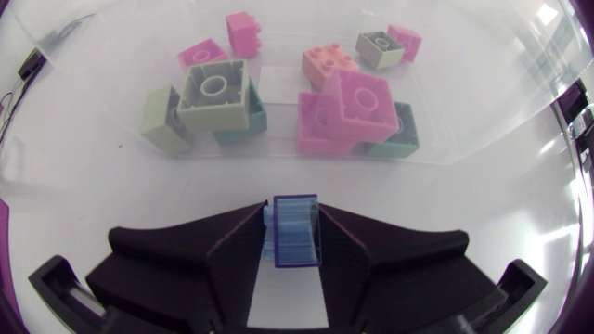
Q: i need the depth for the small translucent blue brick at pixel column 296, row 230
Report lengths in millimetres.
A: The depth is 90 millimetres.
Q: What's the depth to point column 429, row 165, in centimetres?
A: 13.0 centimetres, roughly.
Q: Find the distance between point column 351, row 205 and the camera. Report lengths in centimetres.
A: Roughly 11.8 centimetres.
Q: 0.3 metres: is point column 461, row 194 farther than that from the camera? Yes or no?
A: No.
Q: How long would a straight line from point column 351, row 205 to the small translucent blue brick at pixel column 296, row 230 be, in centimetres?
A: About 4.4 centimetres.
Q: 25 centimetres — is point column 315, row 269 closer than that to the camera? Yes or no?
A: Yes.
